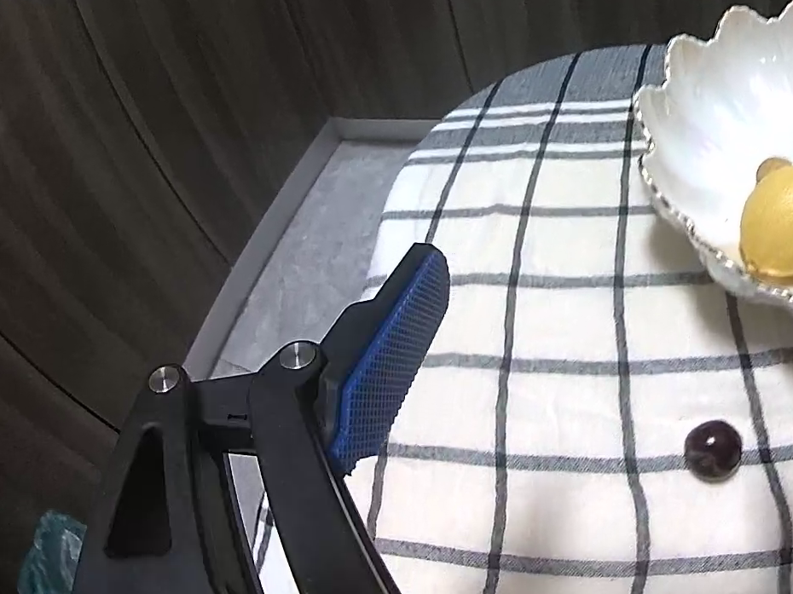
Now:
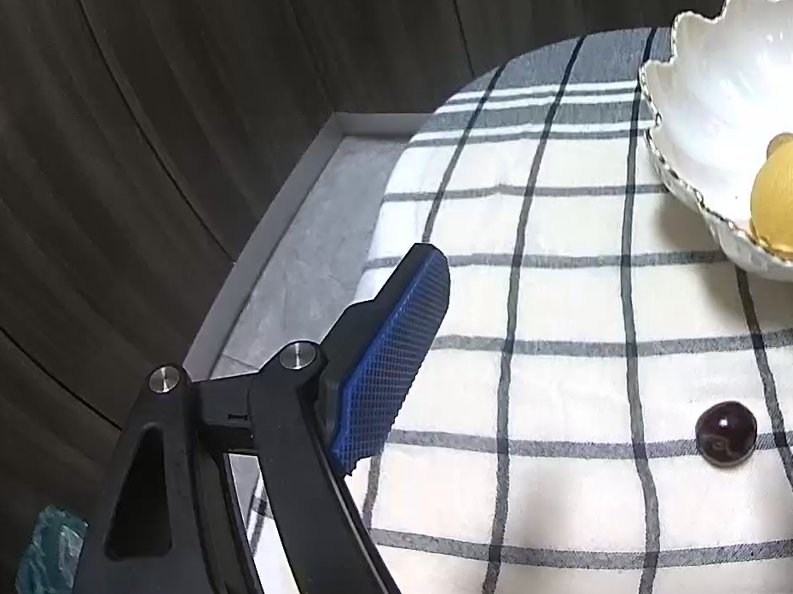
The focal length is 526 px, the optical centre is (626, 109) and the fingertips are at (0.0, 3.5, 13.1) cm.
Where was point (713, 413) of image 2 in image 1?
[700, 431]
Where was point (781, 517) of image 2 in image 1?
[765, 529]
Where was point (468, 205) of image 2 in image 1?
[466, 224]
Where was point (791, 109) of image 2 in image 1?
[783, 133]
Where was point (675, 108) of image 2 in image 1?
[668, 132]
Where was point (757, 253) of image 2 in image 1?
[744, 282]
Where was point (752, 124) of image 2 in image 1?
[743, 150]
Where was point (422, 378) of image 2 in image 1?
[421, 388]
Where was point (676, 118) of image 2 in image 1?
[669, 143]
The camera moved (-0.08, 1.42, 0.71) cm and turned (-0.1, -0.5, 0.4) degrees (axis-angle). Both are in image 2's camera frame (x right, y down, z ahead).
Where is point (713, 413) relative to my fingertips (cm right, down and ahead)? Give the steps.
Match in image 1: (700, 431)
Lens distortion: too large to triangulate
Depth ≈ 18.6 cm
Right of the camera ≈ 3.5 cm
Down from the camera ≈ 12.4 cm
Offset = (right, down, depth) − fingertips = (3.5, 12.4, 18.6) − (0.0, 3.5, 13.1) = (3.5, 8.9, 5.5) cm
If I closed now, would that point be between the fingertips? no
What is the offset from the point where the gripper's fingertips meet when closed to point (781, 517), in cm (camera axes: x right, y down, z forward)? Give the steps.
Match in image 1: (765, 529)
Lens distortion: too large to triangulate
Depth ≈ 16.2 cm
Right of the camera ≈ 6.4 cm
Down from the camera ≈ 16.9 cm
Offset = (right, down, depth) − fingertips = (6.4, 16.9, 16.2) − (0.0, 3.5, 13.1) = (6.4, 13.4, 3.1) cm
If I closed now, would that point be between the fingertips? no
